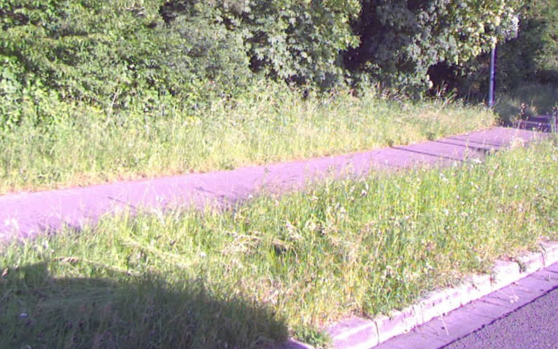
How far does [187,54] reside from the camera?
10.6 metres

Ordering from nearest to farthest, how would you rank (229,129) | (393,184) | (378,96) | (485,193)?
(393,184), (485,193), (229,129), (378,96)

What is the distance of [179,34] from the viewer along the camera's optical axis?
11.8 meters

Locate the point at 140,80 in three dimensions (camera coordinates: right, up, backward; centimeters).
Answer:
(-228, 149, -1009)

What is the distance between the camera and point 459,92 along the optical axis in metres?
24.9

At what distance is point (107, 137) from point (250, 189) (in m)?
2.56

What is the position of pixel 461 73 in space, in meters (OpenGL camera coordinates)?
(6.13, 3.30, -21.24)

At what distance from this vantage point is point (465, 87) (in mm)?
22265

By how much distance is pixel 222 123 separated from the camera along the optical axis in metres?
10.5

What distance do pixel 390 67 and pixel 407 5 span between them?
1.72 m

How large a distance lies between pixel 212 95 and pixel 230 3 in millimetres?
3791

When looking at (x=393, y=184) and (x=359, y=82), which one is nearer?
(x=393, y=184)

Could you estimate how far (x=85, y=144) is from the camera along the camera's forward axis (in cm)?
871

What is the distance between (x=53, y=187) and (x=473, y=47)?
574 inches

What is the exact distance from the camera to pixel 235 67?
14590 millimetres

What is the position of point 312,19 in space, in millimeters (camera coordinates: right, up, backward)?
(764, 3465, -14377)

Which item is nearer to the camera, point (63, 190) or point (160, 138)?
point (63, 190)

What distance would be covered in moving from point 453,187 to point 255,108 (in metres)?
5.69

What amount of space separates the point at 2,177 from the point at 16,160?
0.83 meters

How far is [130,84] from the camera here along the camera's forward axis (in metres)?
10.5

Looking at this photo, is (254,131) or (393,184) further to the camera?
(254,131)

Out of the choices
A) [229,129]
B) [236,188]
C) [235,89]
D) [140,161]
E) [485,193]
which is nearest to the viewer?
[485,193]

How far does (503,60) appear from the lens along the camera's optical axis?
25.4 meters
